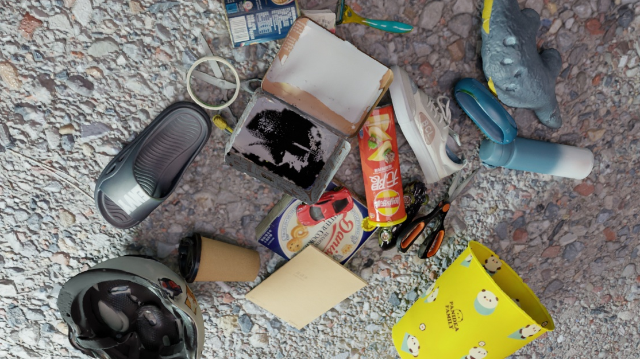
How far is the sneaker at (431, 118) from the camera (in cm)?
93.1
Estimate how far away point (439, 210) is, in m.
1.050
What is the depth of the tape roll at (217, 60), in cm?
86.3
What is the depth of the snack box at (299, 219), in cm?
101.6
